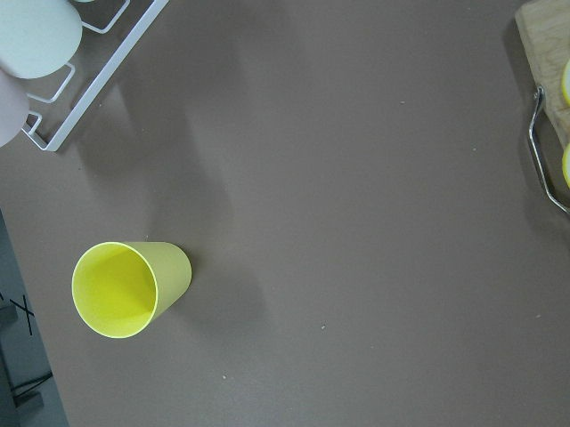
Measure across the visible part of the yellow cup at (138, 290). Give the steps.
Real span ≈ 9.5 cm
Edge pixels: (71, 290), (186, 290)
Span in pixels = 186 - 71 = 115 px
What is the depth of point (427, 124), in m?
0.343
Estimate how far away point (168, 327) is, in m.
0.406
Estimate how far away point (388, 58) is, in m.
0.347
